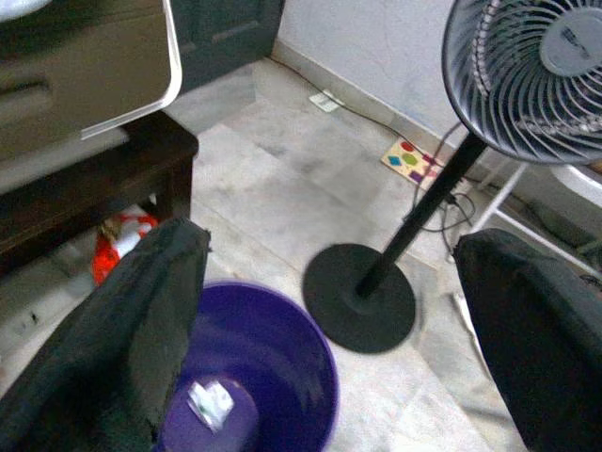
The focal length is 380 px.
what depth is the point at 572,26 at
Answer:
36.4 cm.
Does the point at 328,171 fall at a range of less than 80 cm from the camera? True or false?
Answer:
False.
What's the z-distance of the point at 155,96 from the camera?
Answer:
36.7 cm.
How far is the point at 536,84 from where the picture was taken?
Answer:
40.4 cm.
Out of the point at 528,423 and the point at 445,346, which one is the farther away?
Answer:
The point at 445,346.
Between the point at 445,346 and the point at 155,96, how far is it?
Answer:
82.7 cm.
